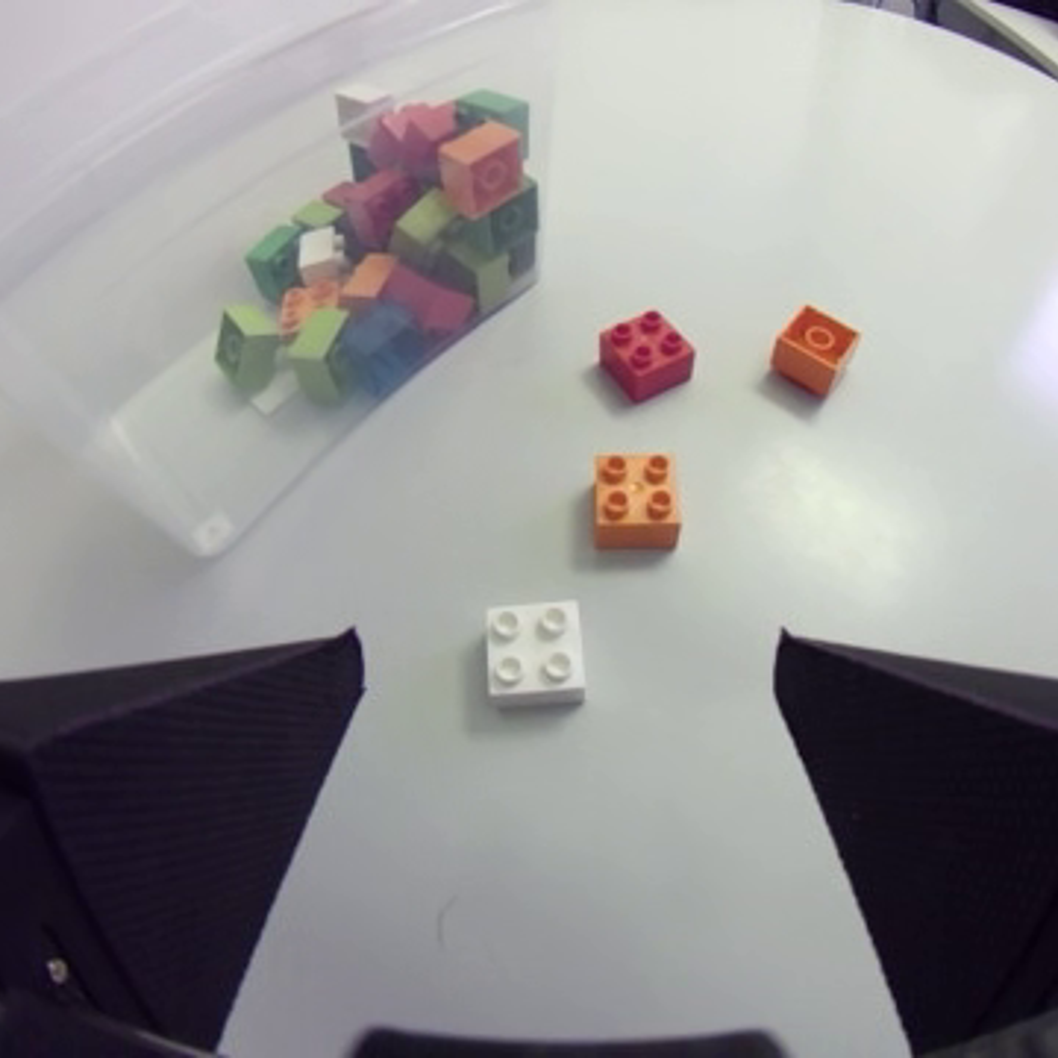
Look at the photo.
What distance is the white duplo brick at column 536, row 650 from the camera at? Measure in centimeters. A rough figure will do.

The depth is 22 cm.

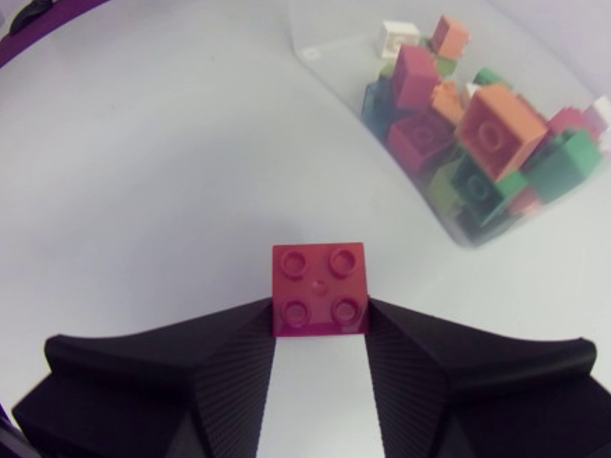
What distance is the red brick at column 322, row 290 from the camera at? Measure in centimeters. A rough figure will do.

The depth is 10 cm.

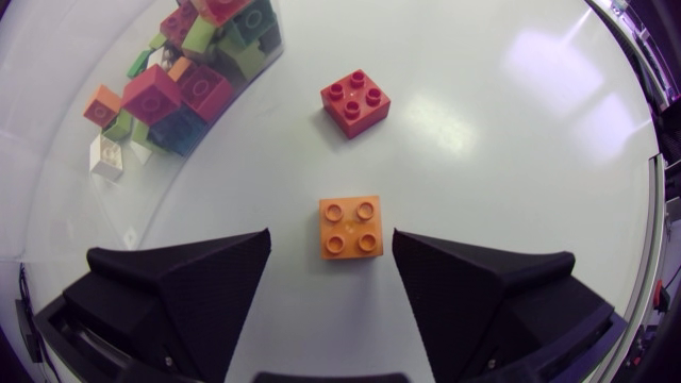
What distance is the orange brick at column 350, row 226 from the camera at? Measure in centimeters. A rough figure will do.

The depth is 12 cm.

